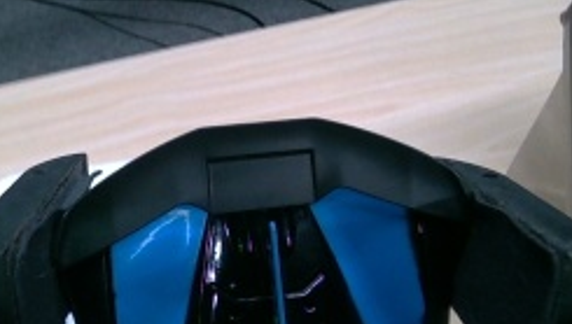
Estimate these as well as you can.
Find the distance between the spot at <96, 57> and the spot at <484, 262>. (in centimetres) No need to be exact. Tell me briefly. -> Approximately 141 cm.
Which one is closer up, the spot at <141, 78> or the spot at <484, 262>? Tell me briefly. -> The closer one is the spot at <484, 262>.
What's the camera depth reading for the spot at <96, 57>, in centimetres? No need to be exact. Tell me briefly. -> Roughly 134 cm.
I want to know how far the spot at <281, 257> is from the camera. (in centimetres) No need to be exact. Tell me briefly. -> Roughly 8 cm from the viewpoint.
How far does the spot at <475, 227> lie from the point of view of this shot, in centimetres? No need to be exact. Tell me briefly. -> About 8 cm from the camera.
